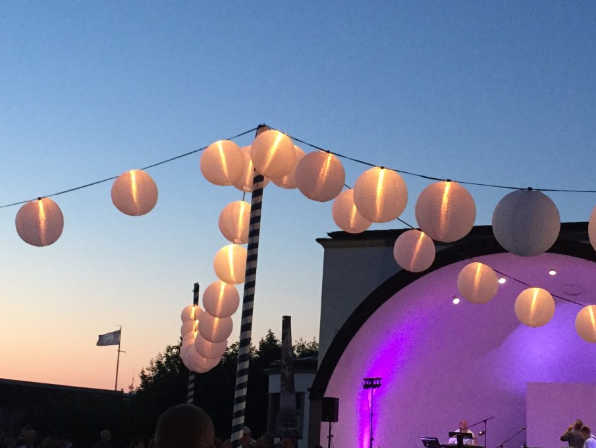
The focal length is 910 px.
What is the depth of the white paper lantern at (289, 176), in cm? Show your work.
Edge pixels: (303, 150), (276, 186)
Actual size: about 38.4 cm
Size in the image = sqrt((303 - 276)^2 + (186 - 150)^2) = 45 px
Depth = focal length * actual size / size in the image = 910 * 38.4 / 45 = 776.5 cm
